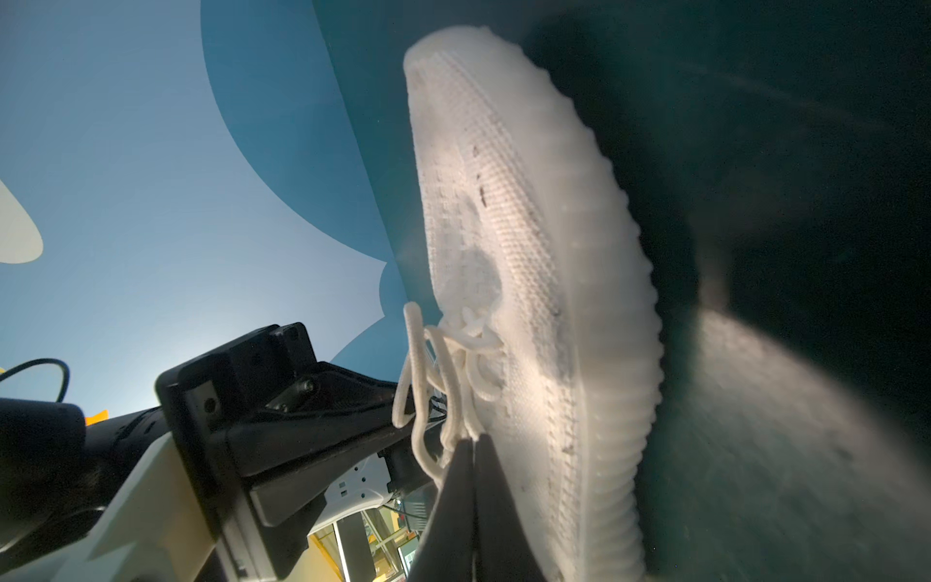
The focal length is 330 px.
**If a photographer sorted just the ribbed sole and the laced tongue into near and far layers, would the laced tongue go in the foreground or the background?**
the background

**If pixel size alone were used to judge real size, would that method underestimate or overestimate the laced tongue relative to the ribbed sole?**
underestimate

